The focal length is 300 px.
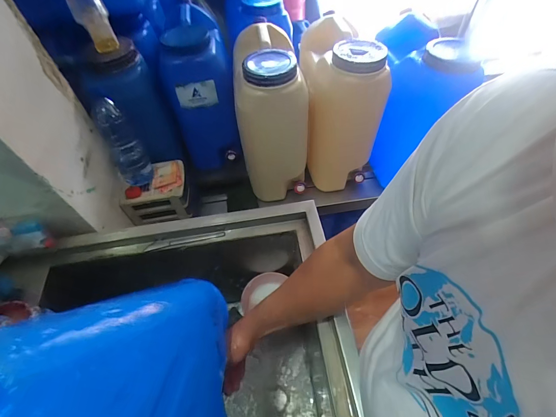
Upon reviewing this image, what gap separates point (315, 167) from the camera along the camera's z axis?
0.886 metres

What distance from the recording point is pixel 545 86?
190mm

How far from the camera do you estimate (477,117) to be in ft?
0.703

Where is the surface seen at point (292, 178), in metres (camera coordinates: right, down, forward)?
(0.042, -0.090, 0.877)

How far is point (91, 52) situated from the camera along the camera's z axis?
2.194ft

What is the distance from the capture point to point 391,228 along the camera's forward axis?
12.06 inches

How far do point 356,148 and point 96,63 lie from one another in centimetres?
68.2

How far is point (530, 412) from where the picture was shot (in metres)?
0.175

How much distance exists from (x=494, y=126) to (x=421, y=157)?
0.062 meters

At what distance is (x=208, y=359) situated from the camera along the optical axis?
0.410m

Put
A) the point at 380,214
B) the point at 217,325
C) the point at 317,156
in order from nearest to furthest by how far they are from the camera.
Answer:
the point at 380,214
the point at 217,325
the point at 317,156

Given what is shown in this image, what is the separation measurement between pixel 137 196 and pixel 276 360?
1.923ft

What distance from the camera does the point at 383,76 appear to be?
2.172ft

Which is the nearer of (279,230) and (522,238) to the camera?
(522,238)

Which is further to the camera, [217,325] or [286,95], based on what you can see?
[286,95]

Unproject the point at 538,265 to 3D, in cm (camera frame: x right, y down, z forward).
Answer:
(15.2, 3.3, 17.2)

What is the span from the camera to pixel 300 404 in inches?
30.04

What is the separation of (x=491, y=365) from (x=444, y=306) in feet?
0.149

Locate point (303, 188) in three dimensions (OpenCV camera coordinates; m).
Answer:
(0.080, -0.061, 0.915)

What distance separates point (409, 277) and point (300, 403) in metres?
0.664

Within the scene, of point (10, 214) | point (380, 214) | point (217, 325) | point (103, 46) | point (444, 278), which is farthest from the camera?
point (103, 46)

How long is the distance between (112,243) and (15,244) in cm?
16.7

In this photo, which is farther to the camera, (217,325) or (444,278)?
(217,325)
